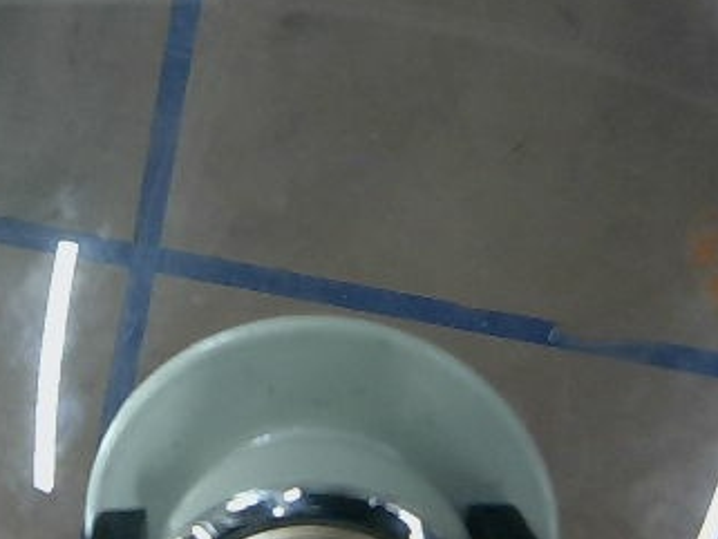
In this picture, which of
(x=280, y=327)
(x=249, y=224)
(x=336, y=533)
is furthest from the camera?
(x=249, y=224)

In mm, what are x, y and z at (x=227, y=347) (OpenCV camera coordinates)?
(-20, 12, 158)

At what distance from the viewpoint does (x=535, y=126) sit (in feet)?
1.050

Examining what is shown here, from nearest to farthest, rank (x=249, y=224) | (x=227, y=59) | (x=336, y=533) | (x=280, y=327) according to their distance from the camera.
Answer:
1. (x=336, y=533)
2. (x=280, y=327)
3. (x=227, y=59)
4. (x=249, y=224)

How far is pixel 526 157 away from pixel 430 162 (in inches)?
1.21

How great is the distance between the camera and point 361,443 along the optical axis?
15.5cm

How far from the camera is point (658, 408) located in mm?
366

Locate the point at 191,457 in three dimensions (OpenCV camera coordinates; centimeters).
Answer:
(-2.5, 2.8, 15.6)

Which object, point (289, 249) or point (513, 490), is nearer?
point (513, 490)

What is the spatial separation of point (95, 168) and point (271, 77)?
0.211ft

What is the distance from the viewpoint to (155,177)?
34.1cm

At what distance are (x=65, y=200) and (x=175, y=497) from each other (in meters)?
0.186

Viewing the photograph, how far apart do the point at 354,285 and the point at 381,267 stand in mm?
12

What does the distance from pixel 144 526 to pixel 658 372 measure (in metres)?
0.247

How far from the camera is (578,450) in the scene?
0.369 m

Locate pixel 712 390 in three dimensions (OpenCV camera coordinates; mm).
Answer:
(116, 39, 363)

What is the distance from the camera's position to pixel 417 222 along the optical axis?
35.4 centimetres

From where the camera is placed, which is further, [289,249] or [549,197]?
[289,249]

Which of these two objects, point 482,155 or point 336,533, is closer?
point 336,533

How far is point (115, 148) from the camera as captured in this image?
32.6cm

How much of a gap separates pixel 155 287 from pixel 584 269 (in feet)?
0.469

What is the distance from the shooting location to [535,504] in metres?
0.166

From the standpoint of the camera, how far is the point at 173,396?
15.7 cm
